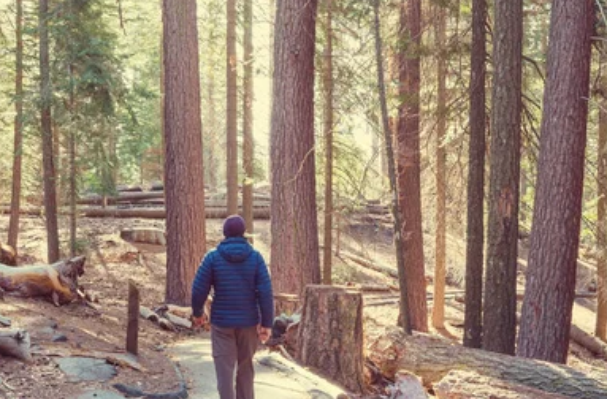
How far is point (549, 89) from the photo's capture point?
36.1ft

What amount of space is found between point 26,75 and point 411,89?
12338mm

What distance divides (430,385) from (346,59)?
9486mm

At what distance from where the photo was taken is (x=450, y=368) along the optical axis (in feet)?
33.1

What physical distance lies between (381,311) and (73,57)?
33.1 ft

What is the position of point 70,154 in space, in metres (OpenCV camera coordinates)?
(-5.83, -1.13, 18.87)

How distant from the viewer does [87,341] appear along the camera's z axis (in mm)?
9947

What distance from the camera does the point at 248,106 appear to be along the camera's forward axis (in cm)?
2757

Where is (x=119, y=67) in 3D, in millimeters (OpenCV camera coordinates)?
(-4616, -3324, 19004)

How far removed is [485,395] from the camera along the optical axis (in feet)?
29.4

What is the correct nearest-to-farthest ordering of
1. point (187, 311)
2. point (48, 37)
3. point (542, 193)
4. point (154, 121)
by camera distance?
point (542, 193)
point (187, 311)
point (48, 37)
point (154, 121)

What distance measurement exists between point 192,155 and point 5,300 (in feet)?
18.0

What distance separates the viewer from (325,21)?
1750 cm

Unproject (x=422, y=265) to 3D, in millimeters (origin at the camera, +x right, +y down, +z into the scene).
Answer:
(2615, 1452, 17056)

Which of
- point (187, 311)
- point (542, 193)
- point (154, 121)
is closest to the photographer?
point (542, 193)

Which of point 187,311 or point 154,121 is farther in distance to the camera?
point 154,121

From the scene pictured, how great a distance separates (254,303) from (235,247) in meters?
0.54

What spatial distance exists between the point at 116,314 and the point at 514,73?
769cm

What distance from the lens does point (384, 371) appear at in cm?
1082

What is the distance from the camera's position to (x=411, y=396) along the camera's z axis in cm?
902

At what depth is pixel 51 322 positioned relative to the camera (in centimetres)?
1014

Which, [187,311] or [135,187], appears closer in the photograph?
[187,311]

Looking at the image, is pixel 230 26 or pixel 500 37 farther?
pixel 230 26
